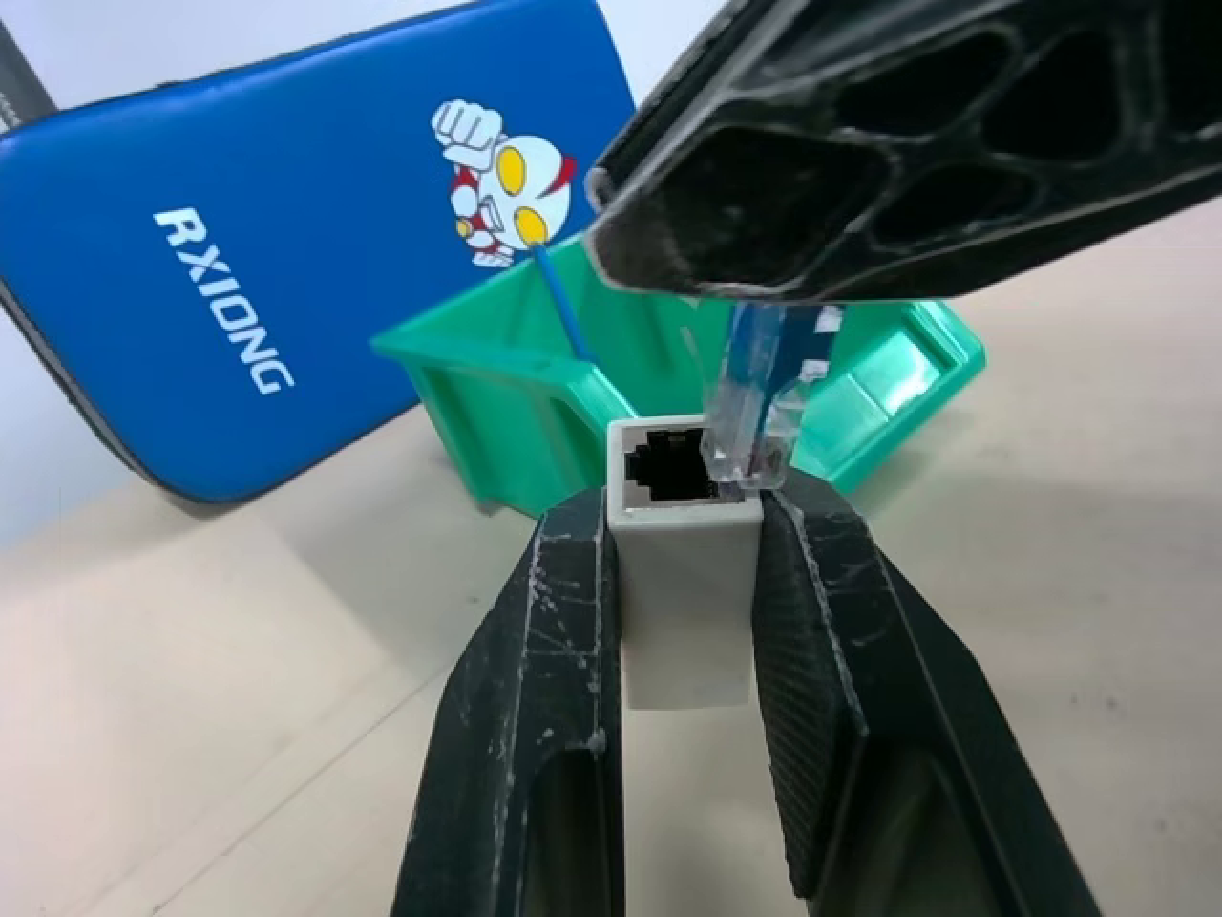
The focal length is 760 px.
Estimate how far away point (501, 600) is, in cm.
7.0
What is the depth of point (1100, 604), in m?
0.164
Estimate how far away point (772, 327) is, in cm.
6.6
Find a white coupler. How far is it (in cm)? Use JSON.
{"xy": [676, 595], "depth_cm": 8.6}
